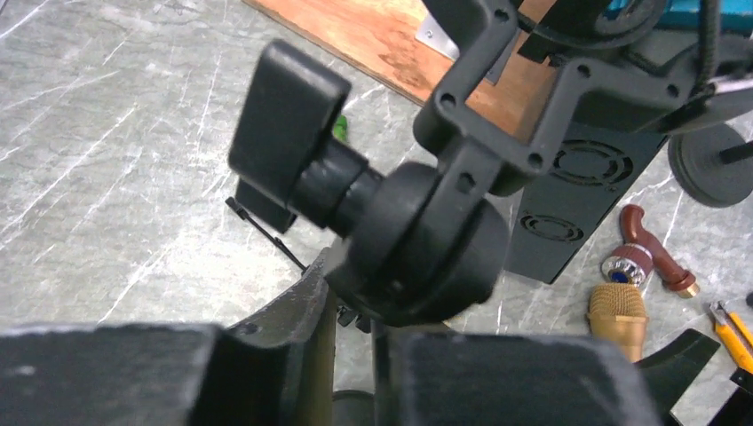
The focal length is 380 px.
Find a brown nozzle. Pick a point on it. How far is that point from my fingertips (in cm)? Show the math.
Where the fingertips would meet: pixel (359, 260), depth ≈ 14.9 cm
Brown nozzle: pixel (678, 279), depth ≈ 39.0 cm
Forward = object depth - fingertip depth = 39.0 - 14.9 = 24.1 cm
Right of the fingertips ≈ 31.8 cm
Down from the fingertips ≈ 4.8 cm
Distance = √(forward² + right² + down²) = √(24.1² + 31.8² + 4.8²) = 40.2 cm
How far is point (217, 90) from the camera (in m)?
0.36
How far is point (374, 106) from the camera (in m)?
0.39
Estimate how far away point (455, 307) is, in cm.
9.6
